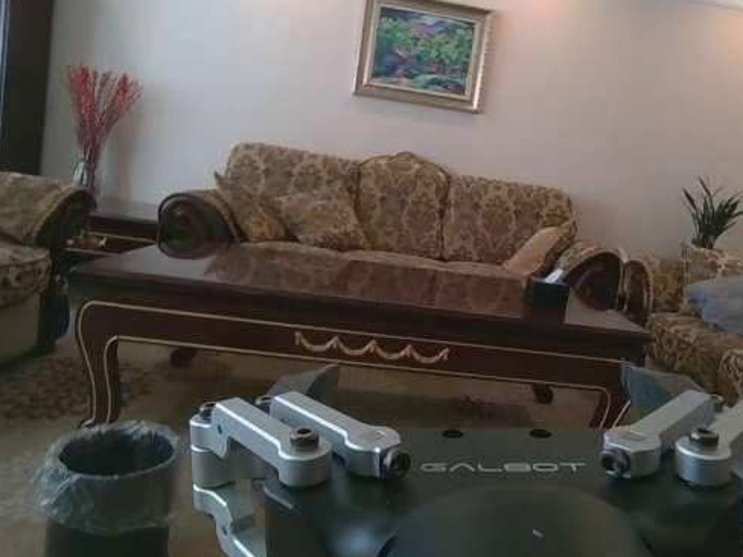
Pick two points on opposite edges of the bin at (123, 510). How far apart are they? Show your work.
Actual size ≈ 21.3 cm
Edge pixels: (44, 509), (170, 511)
Size in the image = √((170 − 44)² + (511 − 509)²) = 126 px
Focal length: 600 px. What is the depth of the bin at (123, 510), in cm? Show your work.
Distance from the camera = focal length × actual size ÷ size in the image = 600 × 21.3 ÷ 126 = 101.4 cm
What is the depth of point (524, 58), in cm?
377.4
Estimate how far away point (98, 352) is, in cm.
167.9
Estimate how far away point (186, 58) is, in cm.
356.3
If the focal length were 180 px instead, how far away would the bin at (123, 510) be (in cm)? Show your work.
Distance from the camera = focal length × actual size ÷ size in the image = 180 × 21.3 ÷ 126 = 30.4 cm
